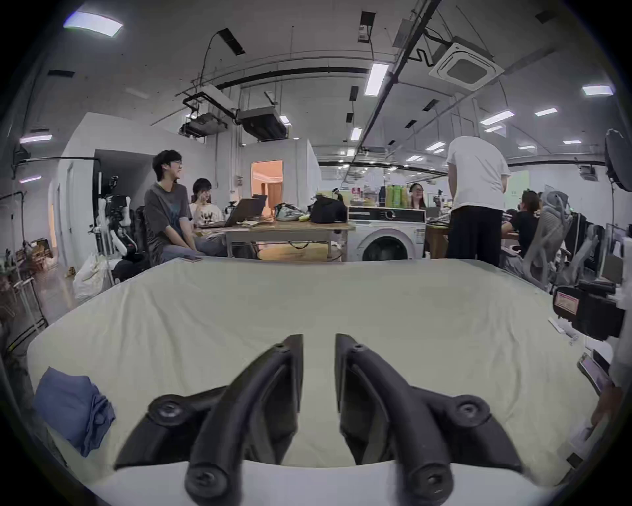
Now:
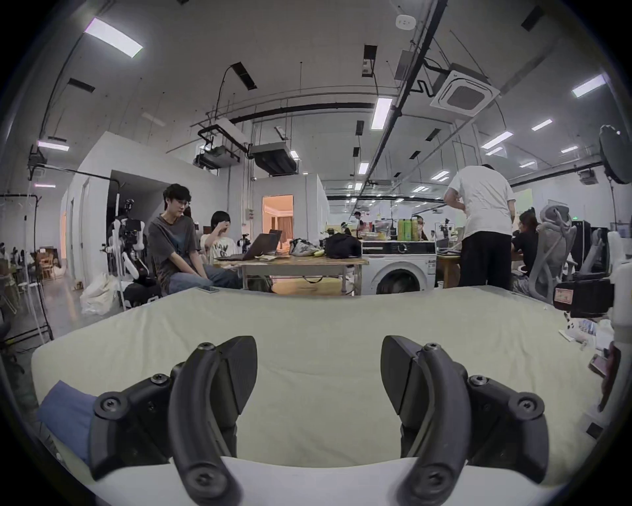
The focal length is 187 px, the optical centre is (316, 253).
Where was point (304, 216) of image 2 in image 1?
[294, 182]
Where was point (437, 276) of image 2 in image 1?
[425, 246]
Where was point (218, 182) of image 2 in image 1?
[205, 150]
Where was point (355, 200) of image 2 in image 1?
[347, 166]
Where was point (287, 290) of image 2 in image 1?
[273, 256]
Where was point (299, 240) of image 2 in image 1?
[283, 205]
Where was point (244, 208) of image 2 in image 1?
[232, 174]
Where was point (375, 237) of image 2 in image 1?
[362, 202]
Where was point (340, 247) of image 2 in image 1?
[326, 211]
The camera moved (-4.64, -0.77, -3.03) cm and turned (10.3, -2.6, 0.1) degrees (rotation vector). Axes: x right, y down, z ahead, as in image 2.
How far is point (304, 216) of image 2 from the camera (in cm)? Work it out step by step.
In image 1: (294, 182)
Lens distortion: small
With the camera's turn undone = (294, 182) rotated by (-10.3, 2.6, -0.1) degrees = (303, 219)
Parallax in y = 219 - 216 = 3 px, too small to triangulate
Estimated depth ~ 620.3 cm
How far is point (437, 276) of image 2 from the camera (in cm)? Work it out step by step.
In image 1: (425, 246)
Lens distortion: too large to triangulate
Estimated depth ~ 128.2 cm
